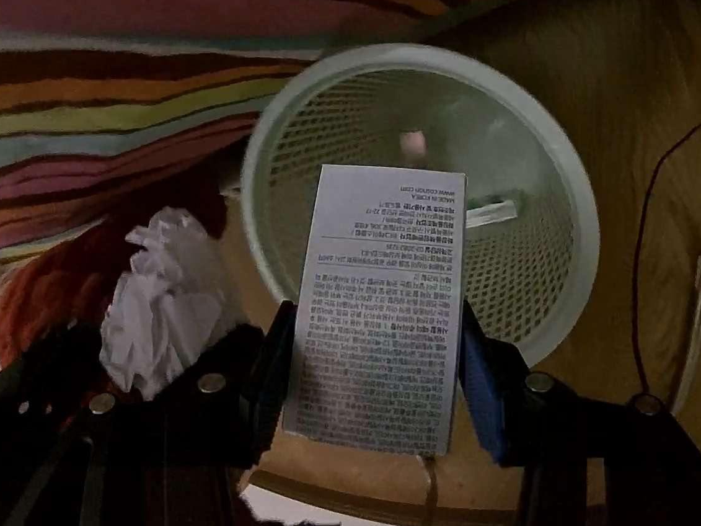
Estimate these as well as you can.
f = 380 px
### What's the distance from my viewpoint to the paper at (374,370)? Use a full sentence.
The camera sees the paper at (374,370) at a depth of 9.3 cm.

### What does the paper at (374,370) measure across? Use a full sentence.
The paper at (374,370) is approximately 4.4 cm in width.

